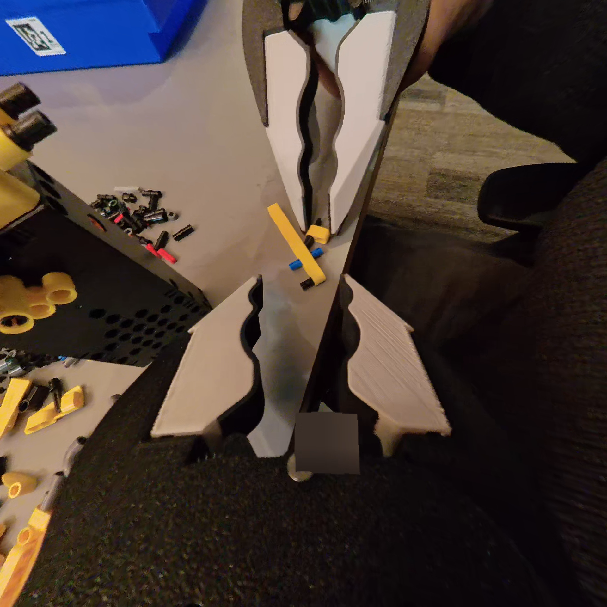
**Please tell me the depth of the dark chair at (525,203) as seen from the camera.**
26.2 cm

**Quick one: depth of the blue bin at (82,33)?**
26.1 cm

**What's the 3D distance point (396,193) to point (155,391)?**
117.5 cm

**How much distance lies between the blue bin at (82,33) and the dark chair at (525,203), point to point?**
48.7 cm

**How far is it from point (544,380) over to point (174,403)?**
16.4 cm

